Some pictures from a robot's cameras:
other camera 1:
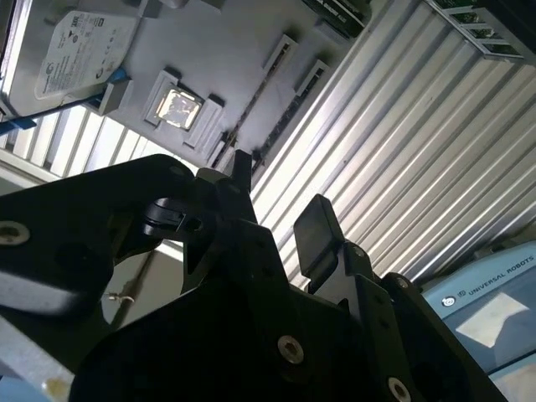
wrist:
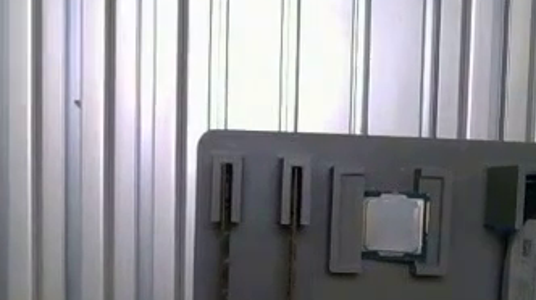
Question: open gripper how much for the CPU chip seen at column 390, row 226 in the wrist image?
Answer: ~3 cm

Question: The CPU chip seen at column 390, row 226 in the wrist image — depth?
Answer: ~34 cm

